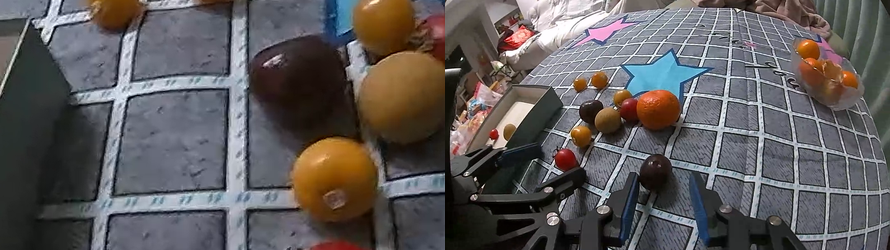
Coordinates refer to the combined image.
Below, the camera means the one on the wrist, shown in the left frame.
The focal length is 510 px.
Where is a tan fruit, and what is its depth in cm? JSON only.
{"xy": [406, 97], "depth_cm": 13.4}
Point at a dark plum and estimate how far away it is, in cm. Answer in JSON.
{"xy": [299, 81], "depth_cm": 14.0}
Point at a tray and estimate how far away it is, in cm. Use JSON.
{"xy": [3, 178], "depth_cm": 11.7}
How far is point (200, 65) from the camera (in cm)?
16.7
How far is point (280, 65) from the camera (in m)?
0.140
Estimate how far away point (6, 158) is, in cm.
11.9
